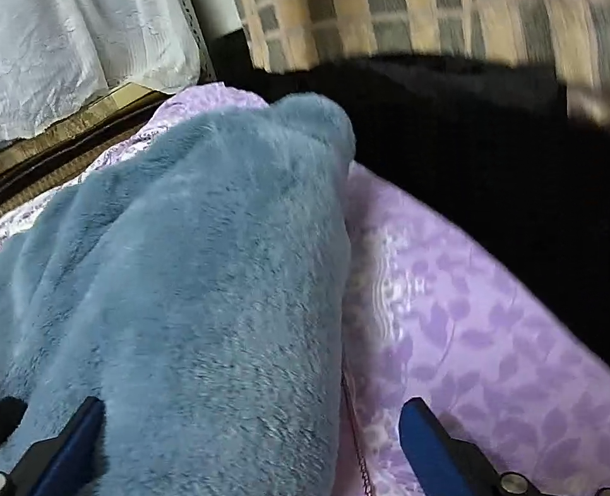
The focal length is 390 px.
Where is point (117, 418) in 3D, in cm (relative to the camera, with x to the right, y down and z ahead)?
(-4.9, 4.5, 8.7)

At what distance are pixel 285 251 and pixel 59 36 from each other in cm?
73.3

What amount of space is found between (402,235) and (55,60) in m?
0.71

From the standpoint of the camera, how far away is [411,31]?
36.8 centimetres

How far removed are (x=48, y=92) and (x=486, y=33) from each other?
695 mm

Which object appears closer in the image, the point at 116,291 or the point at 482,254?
the point at 116,291

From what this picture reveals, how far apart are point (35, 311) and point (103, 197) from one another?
6.3 cm

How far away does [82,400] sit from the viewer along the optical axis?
9.3cm

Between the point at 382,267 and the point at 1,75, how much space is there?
74.2 cm

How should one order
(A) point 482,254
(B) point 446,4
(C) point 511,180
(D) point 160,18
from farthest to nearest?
1. (D) point 160,18
2. (C) point 511,180
3. (B) point 446,4
4. (A) point 482,254

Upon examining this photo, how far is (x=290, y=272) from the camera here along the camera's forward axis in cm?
12.3

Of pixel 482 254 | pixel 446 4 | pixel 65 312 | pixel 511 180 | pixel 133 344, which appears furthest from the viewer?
pixel 511 180

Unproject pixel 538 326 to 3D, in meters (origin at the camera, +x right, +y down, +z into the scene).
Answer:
(0.090, 0.026, 0.127)

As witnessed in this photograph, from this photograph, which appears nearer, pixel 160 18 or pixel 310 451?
pixel 310 451

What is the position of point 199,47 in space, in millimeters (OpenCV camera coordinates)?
(-199, -415, 700)

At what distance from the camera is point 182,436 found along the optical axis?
83 mm

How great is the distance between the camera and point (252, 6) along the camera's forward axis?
36.3 cm

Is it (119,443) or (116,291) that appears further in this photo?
(116,291)

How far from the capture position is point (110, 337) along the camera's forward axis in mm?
107

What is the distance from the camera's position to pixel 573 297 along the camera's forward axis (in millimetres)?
303

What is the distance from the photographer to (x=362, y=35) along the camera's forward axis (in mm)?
386

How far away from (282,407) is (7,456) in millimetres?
93

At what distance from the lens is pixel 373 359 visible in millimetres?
143
